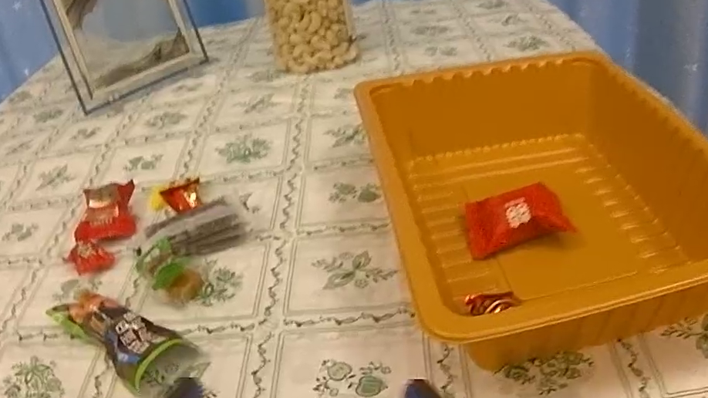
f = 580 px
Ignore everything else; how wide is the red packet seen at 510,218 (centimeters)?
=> 3.4 centimeters.
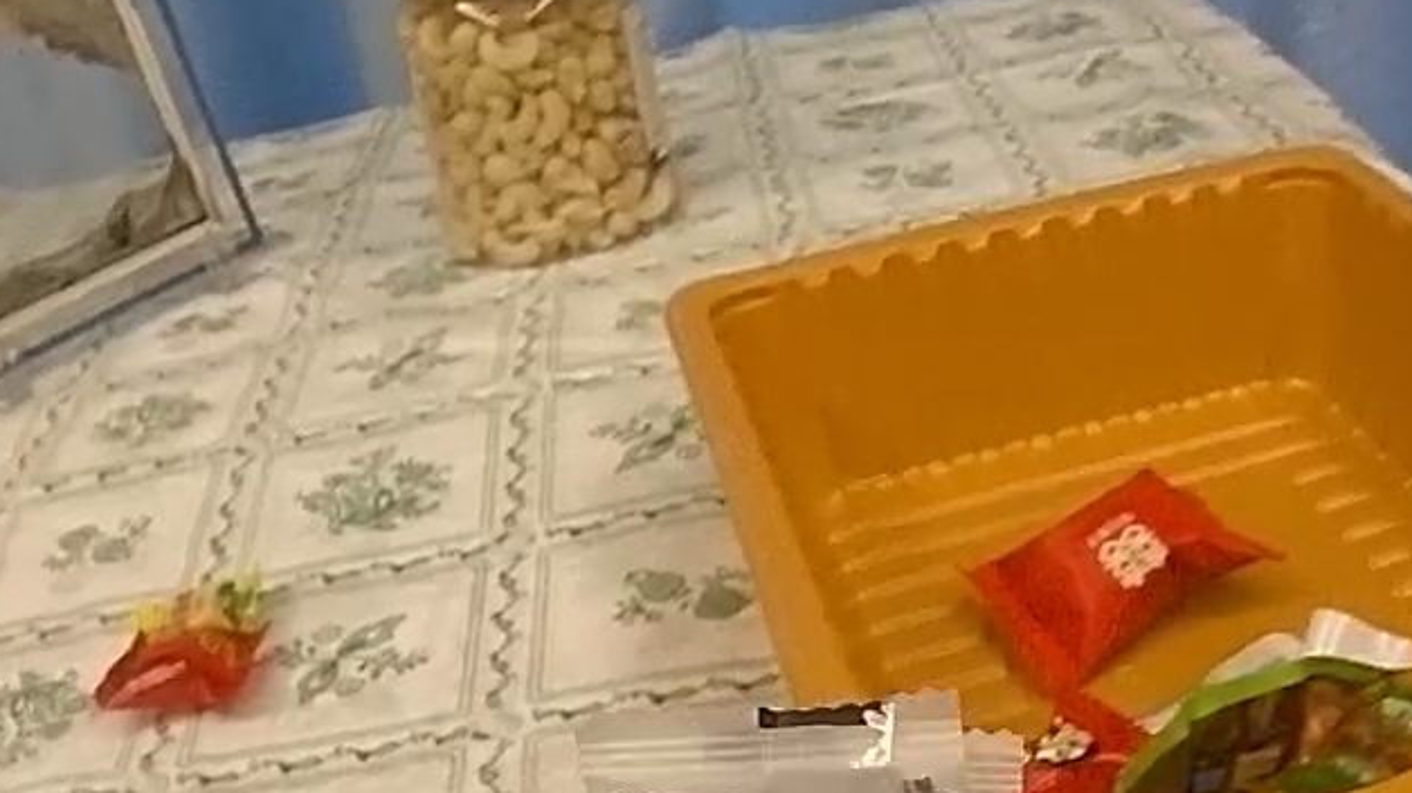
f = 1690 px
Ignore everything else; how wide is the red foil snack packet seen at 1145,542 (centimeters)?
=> 3.4 centimeters.
